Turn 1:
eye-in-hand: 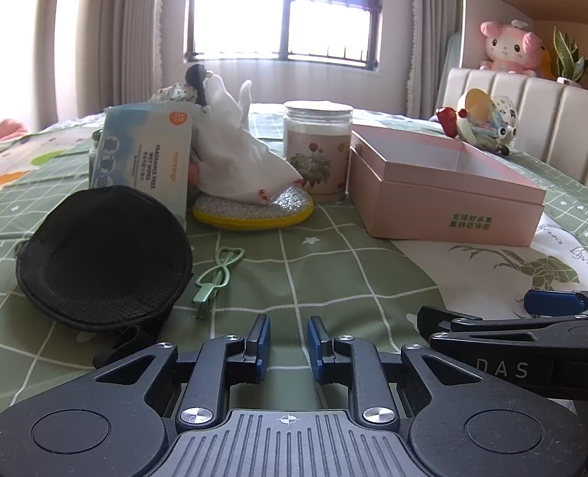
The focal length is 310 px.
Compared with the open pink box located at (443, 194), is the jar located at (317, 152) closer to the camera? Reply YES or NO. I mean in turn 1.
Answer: NO
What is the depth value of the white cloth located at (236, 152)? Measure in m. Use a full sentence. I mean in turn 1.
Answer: Along the camera's viewing axis, the white cloth located at (236, 152) is 0.269 meters out.
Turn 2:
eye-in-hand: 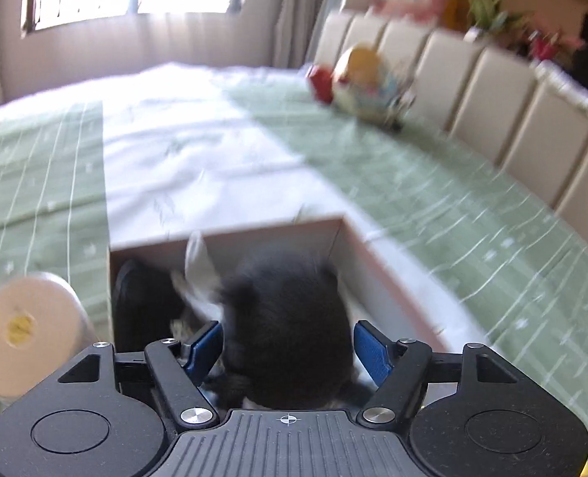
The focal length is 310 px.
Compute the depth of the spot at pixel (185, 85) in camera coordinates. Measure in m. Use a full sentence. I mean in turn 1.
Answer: From the lens, the spot at pixel (185, 85) is about 0.264 meters away.
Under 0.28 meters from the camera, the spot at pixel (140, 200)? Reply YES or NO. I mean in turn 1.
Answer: YES
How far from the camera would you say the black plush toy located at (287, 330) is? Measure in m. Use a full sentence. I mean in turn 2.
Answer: Looking through the camera, the black plush toy located at (287, 330) is about 0.133 meters away.
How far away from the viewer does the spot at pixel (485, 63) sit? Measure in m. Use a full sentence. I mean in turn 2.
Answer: The camera's distance to the spot at pixel (485, 63) comes out to 0.627 meters.
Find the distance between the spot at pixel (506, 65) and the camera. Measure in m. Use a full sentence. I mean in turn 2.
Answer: Relative to the camera, the spot at pixel (506, 65) sits at a depth of 0.576 meters.
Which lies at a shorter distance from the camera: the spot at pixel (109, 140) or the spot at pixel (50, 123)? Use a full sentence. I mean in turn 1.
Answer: Comparing how far the spot at pixel (109, 140) and the spot at pixel (50, 123) are from the camera, the nearer is the spot at pixel (109, 140).
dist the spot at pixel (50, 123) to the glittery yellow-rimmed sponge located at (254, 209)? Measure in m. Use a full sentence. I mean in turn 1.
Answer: The actual distance between the spot at pixel (50, 123) and the glittery yellow-rimmed sponge located at (254, 209) is close to 1.644 meters.
